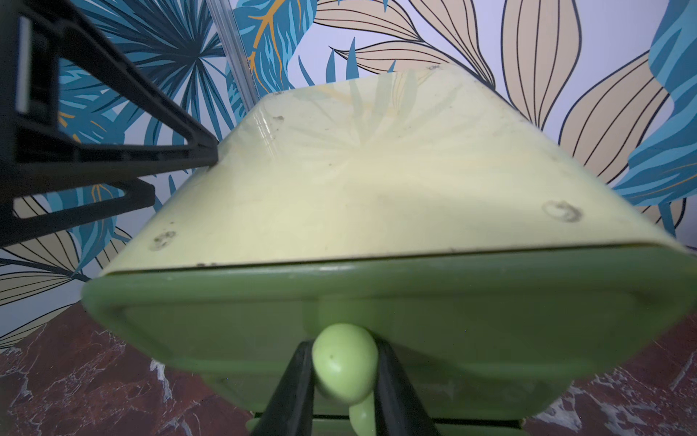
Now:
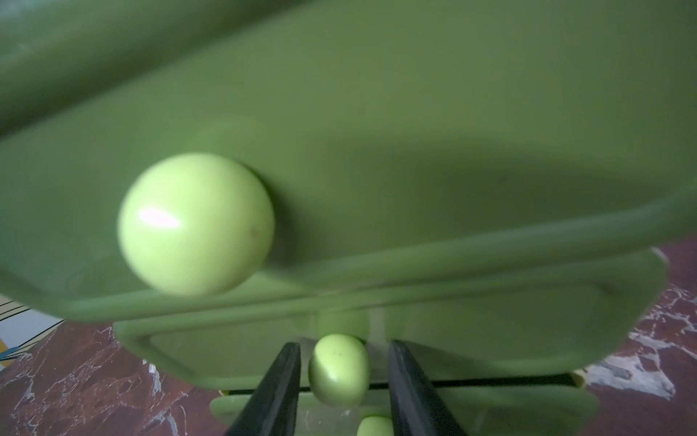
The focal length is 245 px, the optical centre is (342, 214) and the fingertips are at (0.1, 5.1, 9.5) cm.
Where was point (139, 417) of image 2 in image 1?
[152, 422]
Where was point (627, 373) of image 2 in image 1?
[553, 411]
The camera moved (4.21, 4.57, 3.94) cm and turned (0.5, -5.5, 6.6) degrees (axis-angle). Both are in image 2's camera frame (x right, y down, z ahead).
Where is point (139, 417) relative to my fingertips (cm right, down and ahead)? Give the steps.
Match in image 1: (152, 422)
Lens distortion: small
Corrected for the turn = (152, 422) rotated by (-0.5, 5.5, -6.6) degrees = (209, 431)
Disparity in x = 209 - 139 = 70 px
Pixels from centre = 209 - 342 = -133 px
Depth = (focal length * move right - pixels from centre * move ahead) / disparity = (245 * 4.21 - (-133) * 3.94) / 70 = (1031.45 - (-524.02)) / 70 = 1555.47 / 70 = 22.2 cm
Right of the camera ~ -18.5 cm
Down from the camera ~ 17.2 cm
Offset = (right, down, depth) - fingertips = (-18.5, 17.2, 22.2) - (0.1, 5.1, 9.5) = (-18.6, 12.1, 12.7) cm
Would the fingertips close on that exact spot? no
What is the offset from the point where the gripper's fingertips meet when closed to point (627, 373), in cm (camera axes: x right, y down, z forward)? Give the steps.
Match in image 1: (553, 411)
Lens distortion: small, but non-square pixels can throw off triangulation
Depth by eye ~ 15.1 cm
Right of the camera ~ 17.6 cm
Down from the camera ~ 9.1 cm
Offset = (right, down, depth) - fingertips = (17.6, 9.1, 15.1) - (0.1, 5.1, 9.5) = (17.5, 4.0, 5.6) cm
Would the fingertips close on that exact spot? no
